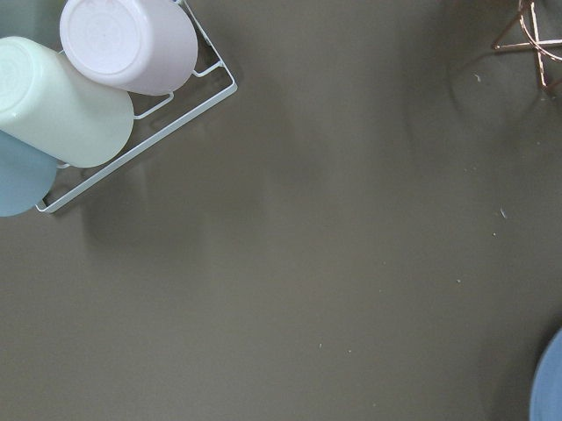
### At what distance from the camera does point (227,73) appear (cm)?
40.3

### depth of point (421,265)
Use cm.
37.4

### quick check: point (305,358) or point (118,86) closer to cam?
point (118,86)

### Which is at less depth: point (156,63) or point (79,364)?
point (156,63)

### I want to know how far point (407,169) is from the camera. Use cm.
38.2

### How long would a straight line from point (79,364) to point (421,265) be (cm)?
34.3

